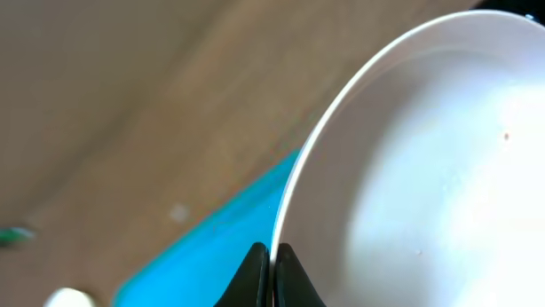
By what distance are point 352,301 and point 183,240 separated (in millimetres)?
336

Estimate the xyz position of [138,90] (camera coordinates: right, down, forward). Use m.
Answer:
(-0.245, -0.114, 0.521)

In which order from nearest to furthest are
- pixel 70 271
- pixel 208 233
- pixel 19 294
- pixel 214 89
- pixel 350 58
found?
1. pixel 350 58
2. pixel 208 233
3. pixel 214 89
4. pixel 70 271
5. pixel 19 294

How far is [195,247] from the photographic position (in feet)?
1.270

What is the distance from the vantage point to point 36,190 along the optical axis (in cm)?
61.4

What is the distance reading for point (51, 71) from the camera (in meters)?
0.431

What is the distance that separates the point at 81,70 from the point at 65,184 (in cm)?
31.6

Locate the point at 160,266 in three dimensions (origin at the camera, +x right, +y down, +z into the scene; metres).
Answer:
(-0.165, 0.167, 0.420)

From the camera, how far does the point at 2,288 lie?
2.540 ft

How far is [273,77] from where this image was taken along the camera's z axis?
387mm

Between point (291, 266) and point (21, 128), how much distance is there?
0.600 meters

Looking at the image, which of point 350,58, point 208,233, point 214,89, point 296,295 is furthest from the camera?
point 214,89

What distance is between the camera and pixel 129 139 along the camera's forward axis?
22.67 inches

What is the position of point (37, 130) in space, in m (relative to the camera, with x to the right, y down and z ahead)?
(-0.413, -0.040, 0.500)

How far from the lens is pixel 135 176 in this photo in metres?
0.527

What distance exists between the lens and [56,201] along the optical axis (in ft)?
2.173

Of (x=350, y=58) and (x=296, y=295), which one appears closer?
(x=296, y=295)

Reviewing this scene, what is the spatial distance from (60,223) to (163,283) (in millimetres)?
432

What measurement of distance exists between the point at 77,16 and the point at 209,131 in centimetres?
23.4

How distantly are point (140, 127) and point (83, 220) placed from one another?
24.4 cm

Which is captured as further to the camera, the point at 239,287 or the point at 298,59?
the point at 298,59

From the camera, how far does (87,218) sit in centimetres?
59.7
